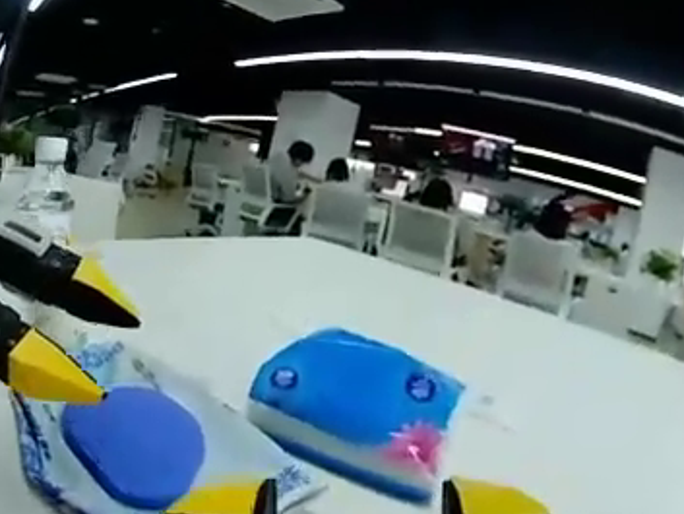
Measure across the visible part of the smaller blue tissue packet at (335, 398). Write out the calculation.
Physical size ≈ 12.5 cm
Opposite edges: (263, 368), (443, 443)
Apparent size = √((443 - 263)² + (443 - 368)²) = 195 px
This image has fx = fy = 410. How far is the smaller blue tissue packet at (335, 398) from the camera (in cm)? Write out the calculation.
Distance from the camera = focal length × physical size / apparent size = 410 × 12.5 / 195 = 26.3 cm
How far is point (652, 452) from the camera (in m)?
0.313
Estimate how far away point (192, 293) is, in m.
0.515
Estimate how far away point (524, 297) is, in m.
2.672
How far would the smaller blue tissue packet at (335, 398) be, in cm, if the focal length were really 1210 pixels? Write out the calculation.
Distance from the camera = focal length × physical size / apparent size = 1210 × 12.5 / 195 = 77.6 cm
